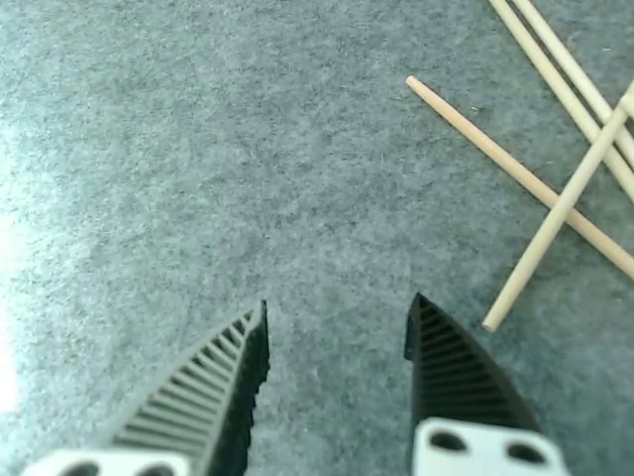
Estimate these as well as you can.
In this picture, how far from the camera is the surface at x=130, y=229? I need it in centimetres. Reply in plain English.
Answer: From the lens, the surface at x=130, y=229 is about 18 centimetres away.
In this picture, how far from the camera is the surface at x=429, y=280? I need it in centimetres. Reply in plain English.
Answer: From the lens, the surface at x=429, y=280 is about 15 centimetres away.
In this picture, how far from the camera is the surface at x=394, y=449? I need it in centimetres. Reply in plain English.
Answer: From the lens, the surface at x=394, y=449 is about 14 centimetres away.
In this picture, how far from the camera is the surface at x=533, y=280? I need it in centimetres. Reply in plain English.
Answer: From the lens, the surface at x=533, y=280 is about 15 centimetres away.
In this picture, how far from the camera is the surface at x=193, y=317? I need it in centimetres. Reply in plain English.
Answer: From the lens, the surface at x=193, y=317 is about 16 centimetres away.
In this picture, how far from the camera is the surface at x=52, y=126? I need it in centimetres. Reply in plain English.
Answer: From the lens, the surface at x=52, y=126 is about 21 centimetres away.
